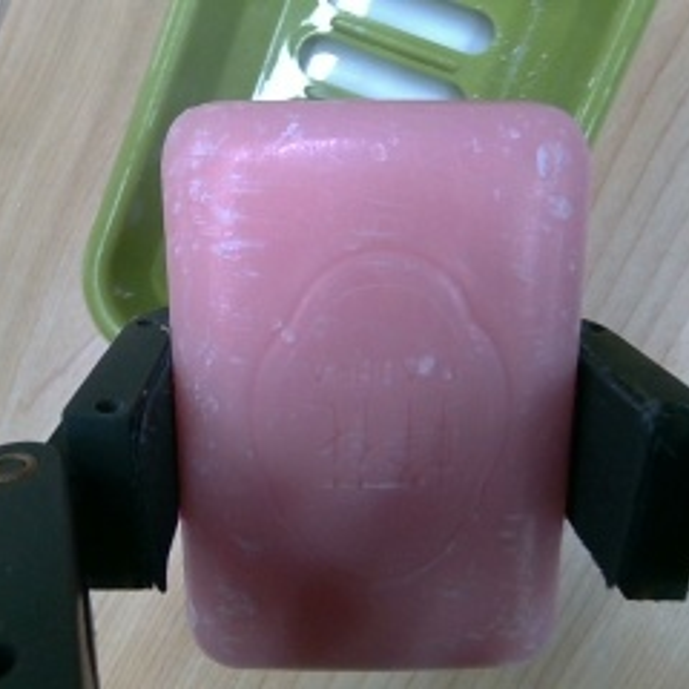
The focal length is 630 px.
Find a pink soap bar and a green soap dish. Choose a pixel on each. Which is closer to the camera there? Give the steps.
Pink soap bar: pixel (377, 222), depth: about 6.5 cm
Green soap dish: pixel (541, 50), depth: about 13.3 cm
Compare the depths: 6.5 < 13.3
Answer: pink soap bar
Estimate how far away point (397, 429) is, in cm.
6.9
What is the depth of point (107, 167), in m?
0.17
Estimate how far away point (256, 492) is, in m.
0.07
